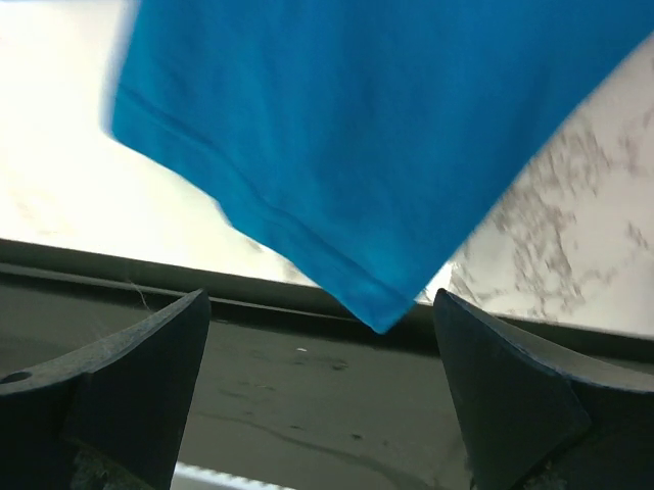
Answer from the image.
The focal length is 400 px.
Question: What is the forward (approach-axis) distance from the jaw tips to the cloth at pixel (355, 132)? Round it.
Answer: 2 inches

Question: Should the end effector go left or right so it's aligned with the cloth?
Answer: Right

